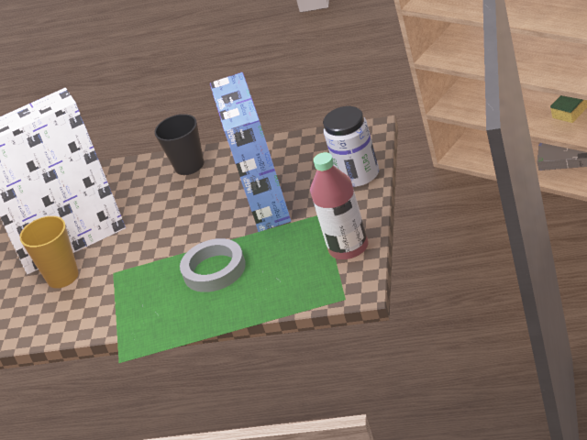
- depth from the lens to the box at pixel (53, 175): 2.7m
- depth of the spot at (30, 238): 2.7m
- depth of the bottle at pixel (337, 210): 2.5m
